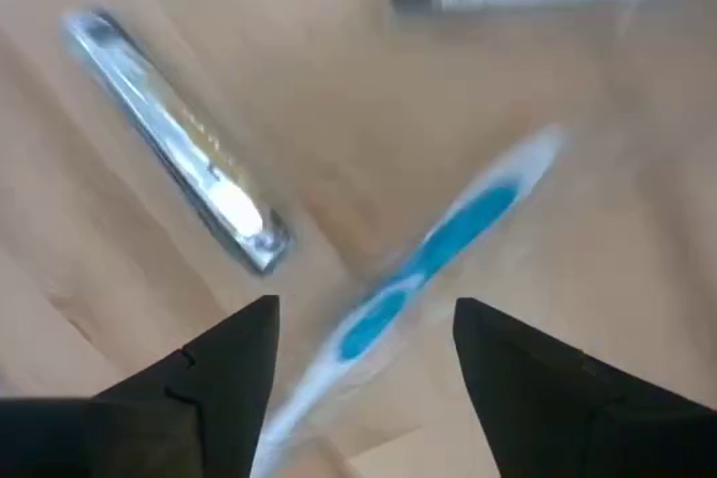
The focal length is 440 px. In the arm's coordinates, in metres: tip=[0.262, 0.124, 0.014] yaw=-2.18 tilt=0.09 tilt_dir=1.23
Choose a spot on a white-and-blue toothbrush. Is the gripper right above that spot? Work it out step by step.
White-and-blue toothbrush: at (425, 268)
Where the gripper would land: (376, 266)
Offset right in the image ≈ 0.014 m
Offset up in the image ≈ 0.001 m
Image right, in the arm's axes = (cos(yaw), sin(yaw)) = (cos(-2.18), sin(-2.18)) = (-0.572, -0.820)
Image up, in the arm's axes = (-sin(yaw), cos(yaw)) = (0.820, -0.572)
Move = offset right · image right + offset up · image up = 0.014 · (-0.572, -0.820) + 0.001 · (0.820, -0.572) = (-0.007, -0.012) m
Goal = tip + move = (0.262, 0.124) + (-0.007, -0.012) = (0.255, 0.112) m
Length of the move = √((-0.007)² + (-0.012)²) = 0.014 m
Lined up (within 0.02 m)? 0.014 < 0.02, so yes
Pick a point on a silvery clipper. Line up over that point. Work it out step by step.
Silvery clipper: at (178, 133)
Where the gripper would land: (376, 266)
Offset right in the image ≈ -0.055 m
Offset up in the image ≈ 0.040 m
Image right, in the arm's axes = (cos(yaw), sin(yaw)) = (cos(-2.18), sin(-2.18)) = (-0.572, -0.820)
Image up, in the arm's axes = (-sin(yaw), cos(yaw)) = (0.820, -0.572)
Move = offset right · image right + offset up · image up = -0.055 · (-0.572, -0.820) + 0.040 · (0.820, -0.572) = (0.064, 0.022) m
Goal = tip + move = (0.262, 0.124) + (0.064, 0.022) = (0.326, 0.146) m
Length of the move = √(0.064² + 0.022²) = 0.068 m
Already lined up (within 0.02 m)? 0.068 ≥ 0.02, so no
